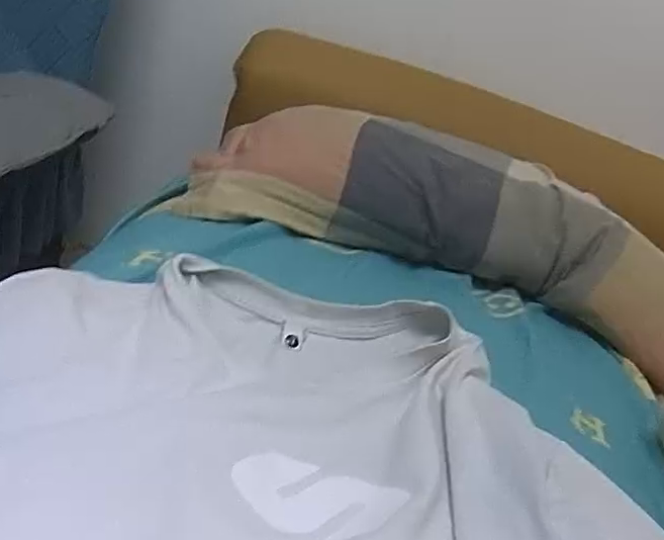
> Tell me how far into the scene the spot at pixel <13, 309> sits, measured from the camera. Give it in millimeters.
approx. 428 mm
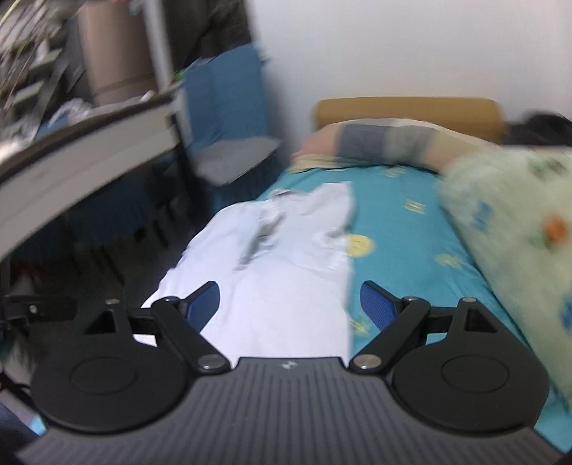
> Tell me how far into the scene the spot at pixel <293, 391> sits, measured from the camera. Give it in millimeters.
approx. 47 mm
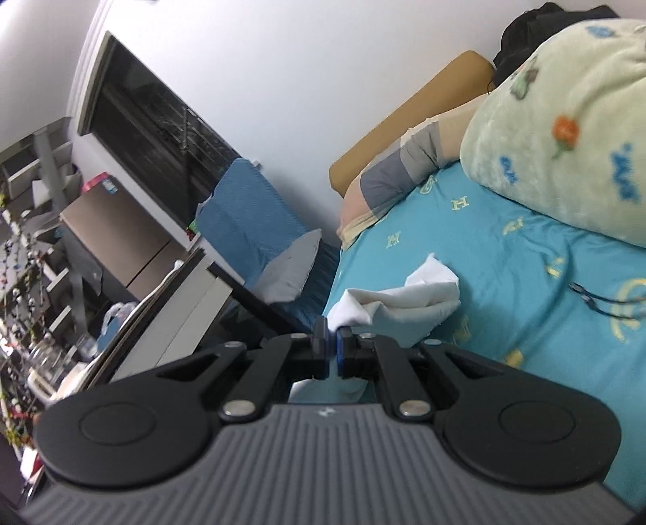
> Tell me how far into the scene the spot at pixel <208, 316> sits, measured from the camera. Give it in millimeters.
approx. 902 mm
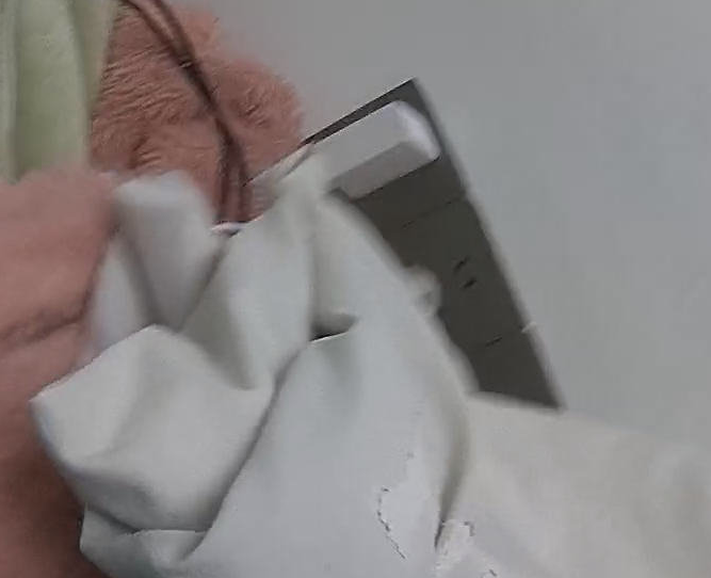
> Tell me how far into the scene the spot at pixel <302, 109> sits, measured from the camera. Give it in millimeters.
approx. 504 mm
